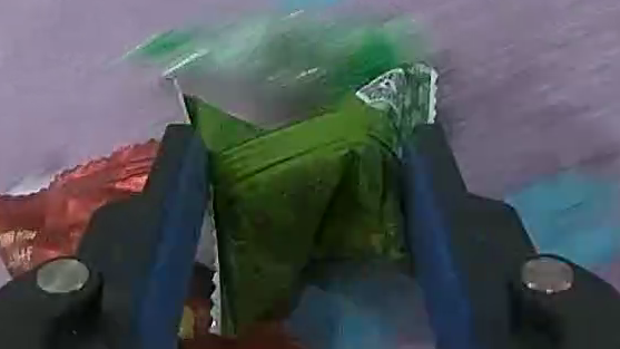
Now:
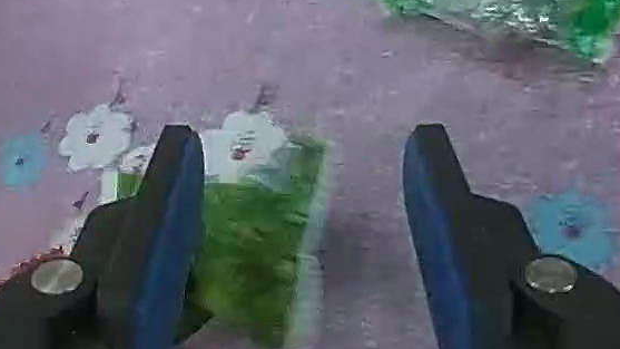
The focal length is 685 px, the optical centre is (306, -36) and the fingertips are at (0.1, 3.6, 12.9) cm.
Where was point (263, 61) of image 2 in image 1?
[49, 128]
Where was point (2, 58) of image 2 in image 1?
out of view
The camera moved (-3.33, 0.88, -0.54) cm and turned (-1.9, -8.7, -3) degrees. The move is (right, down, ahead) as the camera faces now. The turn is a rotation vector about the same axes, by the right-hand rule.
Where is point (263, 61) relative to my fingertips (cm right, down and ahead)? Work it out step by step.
In image 1: (49, 128)
Lens distortion: too large to triangulate
Estimated depth ≈ 19.1 cm
Right of the camera = (x - centre x) · depth / focal length = (263 - 306) · 19.1 / 685 = -1.2 cm
Down from the camera = (y - centre y) · depth / focal length = (61 - (-36)) · 19.1 / 685 = 2.7 cm
From the fingertips = (right, down, depth) - fingertips = (-1.2, 2.7, 19.1) - (0.1, 3.6, 12.9) = (-1.3, -0.9, 6.2) cm
Is that point where the fingertips would close? no
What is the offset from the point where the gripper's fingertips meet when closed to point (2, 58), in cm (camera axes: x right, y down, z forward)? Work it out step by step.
In image 1: out of view, so can't triangulate
Estimated depth ≈ 23.5 cm
Right of the camera ≈ -11.3 cm
Down from the camera ≈ 3.5 cm
From the fingertips = (right, down, depth) - fingertips = (-11.3, 3.5, 23.5) - (0.1, 3.6, 12.9) = (-11.4, -0.1, 10.6) cm
Is that point where the fingertips would close? no
